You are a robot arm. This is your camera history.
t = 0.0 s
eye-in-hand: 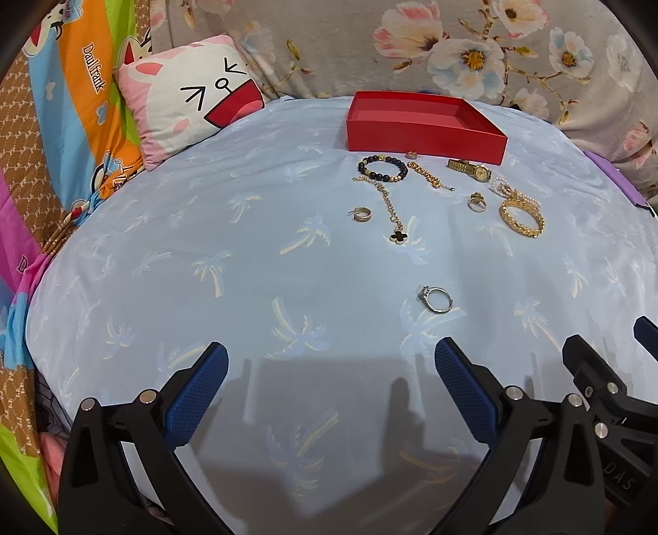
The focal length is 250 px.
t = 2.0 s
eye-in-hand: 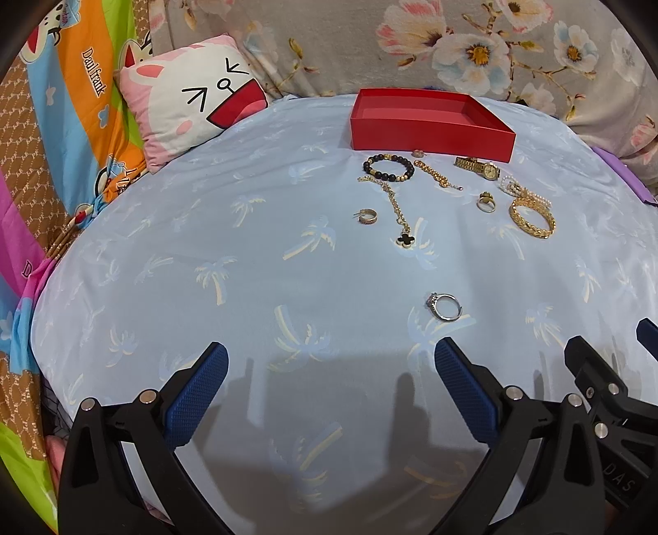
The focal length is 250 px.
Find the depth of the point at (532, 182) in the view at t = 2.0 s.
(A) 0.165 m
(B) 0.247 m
(B) 0.247 m
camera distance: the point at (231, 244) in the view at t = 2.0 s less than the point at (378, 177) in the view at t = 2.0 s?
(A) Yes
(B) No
(A) Yes
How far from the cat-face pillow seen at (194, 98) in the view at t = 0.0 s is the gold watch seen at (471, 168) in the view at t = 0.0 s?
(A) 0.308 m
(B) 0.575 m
(B) 0.575 m
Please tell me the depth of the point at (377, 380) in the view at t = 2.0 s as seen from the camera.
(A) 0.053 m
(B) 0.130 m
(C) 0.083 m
(B) 0.130 m
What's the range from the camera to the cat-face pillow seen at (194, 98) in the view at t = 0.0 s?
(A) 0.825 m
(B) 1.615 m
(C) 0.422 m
(C) 0.422 m
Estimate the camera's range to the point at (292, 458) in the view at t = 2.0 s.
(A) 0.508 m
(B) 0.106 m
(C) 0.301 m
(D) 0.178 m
(B) 0.106 m
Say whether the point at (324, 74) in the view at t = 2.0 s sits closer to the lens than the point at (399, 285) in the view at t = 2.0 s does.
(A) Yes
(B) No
(B) No
